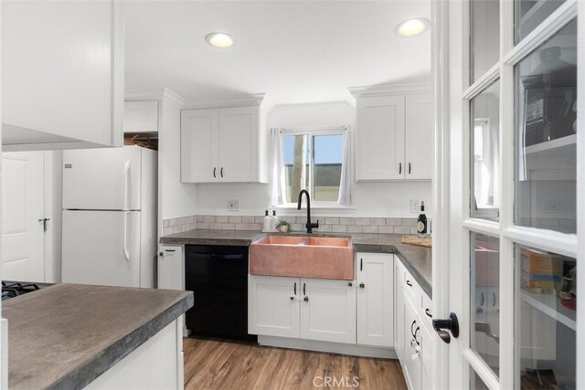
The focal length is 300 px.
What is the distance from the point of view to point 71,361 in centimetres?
63

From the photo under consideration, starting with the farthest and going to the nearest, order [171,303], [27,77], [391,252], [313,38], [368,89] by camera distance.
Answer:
1. [368,89]
2. [391,252]
3. [313,38]
4. [171,303]
5. [27,77]

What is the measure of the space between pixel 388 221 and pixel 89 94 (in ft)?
8.90

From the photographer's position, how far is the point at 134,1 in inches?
59.1

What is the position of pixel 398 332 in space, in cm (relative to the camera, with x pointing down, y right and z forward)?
(99, 76, 215)

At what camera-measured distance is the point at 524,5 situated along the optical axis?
0.57 metres

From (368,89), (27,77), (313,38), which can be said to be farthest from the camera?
(368,89)

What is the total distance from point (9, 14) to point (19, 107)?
16 centimetres

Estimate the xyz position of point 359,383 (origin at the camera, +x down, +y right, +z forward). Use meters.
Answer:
(1.29, 0.46, 2.05)

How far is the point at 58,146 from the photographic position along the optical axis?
0.83m

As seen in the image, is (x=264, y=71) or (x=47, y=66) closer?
(x=47, y=66)

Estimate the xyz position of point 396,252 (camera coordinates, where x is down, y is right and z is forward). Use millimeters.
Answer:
(417, 751, 2166)

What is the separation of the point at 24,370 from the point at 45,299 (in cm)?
55

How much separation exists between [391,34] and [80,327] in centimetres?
203

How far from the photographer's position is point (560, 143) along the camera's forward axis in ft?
1.59

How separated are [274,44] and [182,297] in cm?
162

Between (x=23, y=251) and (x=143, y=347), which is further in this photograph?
(x=23, y=251)

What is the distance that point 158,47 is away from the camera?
6.45 ft

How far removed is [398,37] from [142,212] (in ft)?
8.04

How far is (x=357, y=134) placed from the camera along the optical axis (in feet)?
9.07

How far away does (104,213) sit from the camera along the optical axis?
257cm

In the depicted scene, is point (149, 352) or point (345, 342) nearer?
point (149, 352)

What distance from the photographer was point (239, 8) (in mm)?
1562
